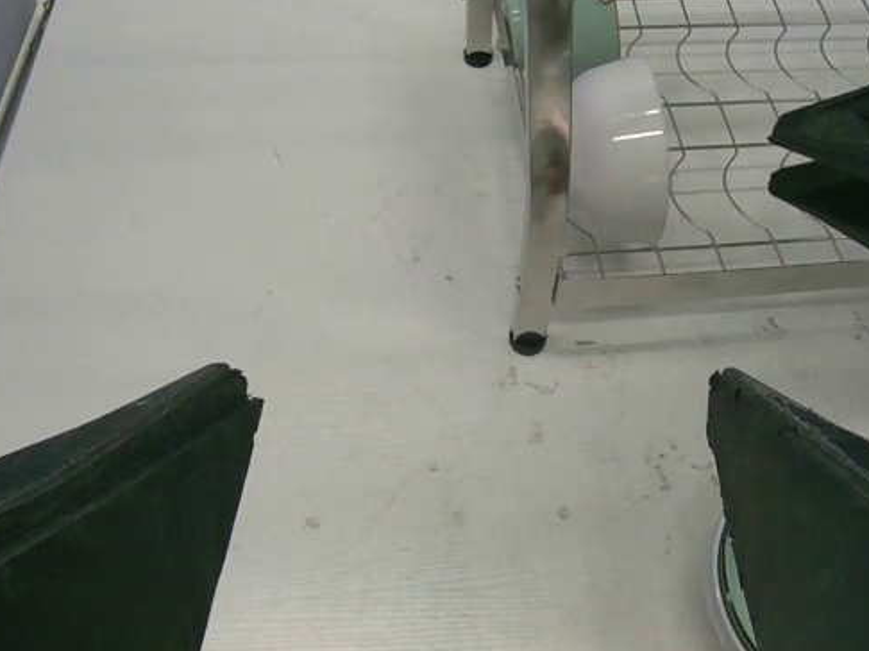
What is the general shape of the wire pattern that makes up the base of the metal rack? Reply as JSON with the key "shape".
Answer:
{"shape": "grid"}
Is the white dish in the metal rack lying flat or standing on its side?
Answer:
It is standing on its side in the rack.
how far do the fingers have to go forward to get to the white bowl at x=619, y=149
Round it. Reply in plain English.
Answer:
Depth-wise, along the approach, the white bowl at x=619, y=149 lies in front of the fingers by 24 cm.
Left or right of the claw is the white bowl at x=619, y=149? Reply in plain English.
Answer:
For alignment with the white bowl at x=619, y=149, the direction of travel is right.
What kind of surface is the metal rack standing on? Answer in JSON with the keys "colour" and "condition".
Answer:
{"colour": "white", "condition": "marked with small stains and specks"}
